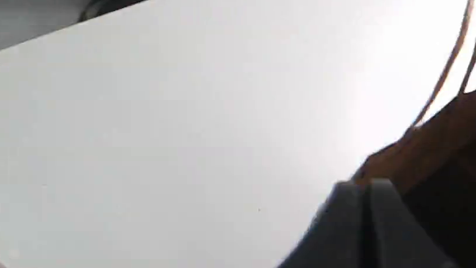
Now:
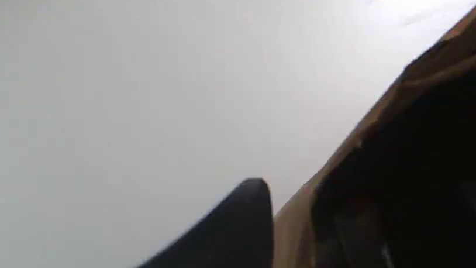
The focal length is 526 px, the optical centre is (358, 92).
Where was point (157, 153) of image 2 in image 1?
[200, 141]
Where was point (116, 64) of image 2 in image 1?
[186, 87]
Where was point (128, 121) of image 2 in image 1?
[186, 120]
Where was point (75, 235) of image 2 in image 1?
[138, 179]
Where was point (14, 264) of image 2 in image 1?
[96, 188]
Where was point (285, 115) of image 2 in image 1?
[290, 135]
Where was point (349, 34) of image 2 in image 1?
[344, 94]
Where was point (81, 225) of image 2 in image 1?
[143, 174]
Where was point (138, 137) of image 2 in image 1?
[190, 130]
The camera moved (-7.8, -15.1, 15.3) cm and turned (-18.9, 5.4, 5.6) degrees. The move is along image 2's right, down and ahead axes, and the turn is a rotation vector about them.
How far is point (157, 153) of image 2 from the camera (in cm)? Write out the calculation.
Same point in image 1: (200, 141)
Lens distortion: small
Without the rotation = (200, 141) rotated by (18.9, -5.4, -5.6) degrees = (137, -17)
Shift in y = -17 - 153 = -170 px
Pixels from centre = -17 - 92 = -109 px
Depth = (focal length × move down - pixels from centre × move ahead) / shift = (526 × (-15.1) - (-109) × 15.3) / (-170) = (-7942.6 - (-1667.7)) / (-170) = -6274.9 / (-170) = 36.9 cm
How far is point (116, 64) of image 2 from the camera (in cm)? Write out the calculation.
Same point in image 1: (186, 87)
Lens distortion: small
Without the rotation = (186, 87) rotated by (18.9, -5.4, -5.6) degrees = (109, -76)
Shift in y = -76 - 64 = -140 px
Pixels from centre = -76 - 92 = -168 px
Depth = (focal length × move down - pixels from centre × move ahead) / shift = (526 × (-15.1) - (-168) × 15.3) / (-140) = (-7942.6 - (-2570.4)) / (-140) = -5372.2 / (-140) = 38.4 cm
